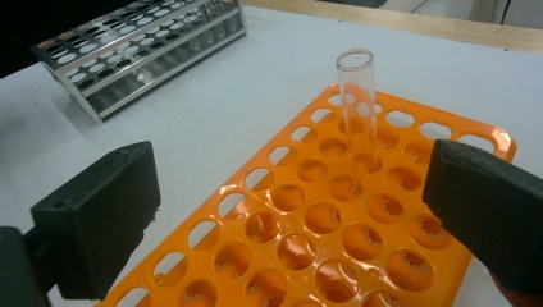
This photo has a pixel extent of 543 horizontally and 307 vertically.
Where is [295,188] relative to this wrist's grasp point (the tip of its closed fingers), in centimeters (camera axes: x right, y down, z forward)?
(0.5, 1.4, 4.7)

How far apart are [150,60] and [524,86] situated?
38.3 cm

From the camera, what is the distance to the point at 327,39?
0.370 metres

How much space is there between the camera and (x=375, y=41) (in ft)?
1.136

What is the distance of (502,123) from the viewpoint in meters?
0.225

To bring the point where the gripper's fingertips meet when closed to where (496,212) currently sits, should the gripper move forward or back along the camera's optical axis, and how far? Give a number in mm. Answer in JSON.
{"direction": "back", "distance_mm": 47}

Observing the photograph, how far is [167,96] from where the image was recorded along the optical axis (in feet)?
1.108

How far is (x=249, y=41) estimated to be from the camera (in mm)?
399

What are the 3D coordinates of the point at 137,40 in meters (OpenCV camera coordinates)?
(-0.156, -0.133, 0.325)

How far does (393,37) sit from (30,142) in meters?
0.452

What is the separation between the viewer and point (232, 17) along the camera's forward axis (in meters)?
0.388

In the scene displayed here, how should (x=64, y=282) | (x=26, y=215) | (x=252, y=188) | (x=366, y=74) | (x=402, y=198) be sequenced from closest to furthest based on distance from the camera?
1. (x=64, y=282)
2. (x=366, y=74)
3. (x=402, y=198)
4. (x=252, y=188)
5. (x=26, y=215)

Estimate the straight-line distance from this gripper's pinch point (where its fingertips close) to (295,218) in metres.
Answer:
0.042

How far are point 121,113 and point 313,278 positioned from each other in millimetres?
303

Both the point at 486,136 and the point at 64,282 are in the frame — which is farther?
the point at 486,136

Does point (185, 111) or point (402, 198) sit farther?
point (185, 111)

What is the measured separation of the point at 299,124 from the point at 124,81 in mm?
237

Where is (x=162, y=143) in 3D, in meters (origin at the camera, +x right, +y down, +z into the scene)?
(-0.110, -0.009, 0.279)

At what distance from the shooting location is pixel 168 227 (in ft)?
0.694

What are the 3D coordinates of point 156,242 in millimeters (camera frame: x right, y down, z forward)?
(-84, 66, 204)

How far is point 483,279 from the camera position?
157 mm

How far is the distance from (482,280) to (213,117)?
0.254 m

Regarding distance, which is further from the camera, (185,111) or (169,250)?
(185,111)

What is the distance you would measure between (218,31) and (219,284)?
0.348 meters

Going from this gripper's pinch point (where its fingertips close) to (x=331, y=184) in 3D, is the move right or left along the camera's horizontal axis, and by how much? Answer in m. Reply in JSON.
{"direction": "right", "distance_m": 0.025}

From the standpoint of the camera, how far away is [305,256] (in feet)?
0.439

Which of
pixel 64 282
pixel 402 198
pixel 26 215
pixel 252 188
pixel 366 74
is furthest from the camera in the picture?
pixel 26 215
